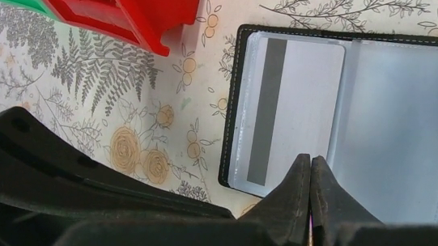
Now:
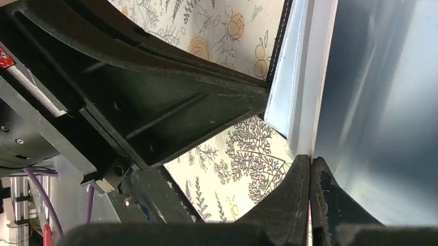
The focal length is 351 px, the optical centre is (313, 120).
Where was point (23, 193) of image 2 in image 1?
out of view
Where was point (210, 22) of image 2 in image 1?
[137, 113]
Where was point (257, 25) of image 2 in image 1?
[186, 114]
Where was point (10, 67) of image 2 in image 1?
out of view
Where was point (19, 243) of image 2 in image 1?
out of view
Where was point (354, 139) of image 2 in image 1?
hidden
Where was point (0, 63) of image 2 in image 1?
out of view
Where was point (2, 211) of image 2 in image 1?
out of view
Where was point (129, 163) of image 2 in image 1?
out of view
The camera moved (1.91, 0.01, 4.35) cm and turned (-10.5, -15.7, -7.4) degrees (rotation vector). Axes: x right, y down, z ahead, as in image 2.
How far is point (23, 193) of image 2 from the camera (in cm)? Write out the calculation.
Match in image 1: out of view, so can't triangulate
Depth ~ 109.7 cm
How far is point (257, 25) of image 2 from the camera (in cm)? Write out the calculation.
Match in image 1: (186, 114)
Lens distortion: small
With the camera's turn undone = (186, 114) rotated by (10.5, 15.7, 7.4) degrees = (291, 41)
Shift in x = 291 - 257 = 34 px
Pixels from centre = 291 - 313 = -22 px
Depth = (focal length * move right - pixels from centre * move ahead) / shift = (351 * 1.91 - (-22) * 4.35) / 34 = (670.41 - (-95.7)) / 34 = 766.11 / 34 = 22.5 cm
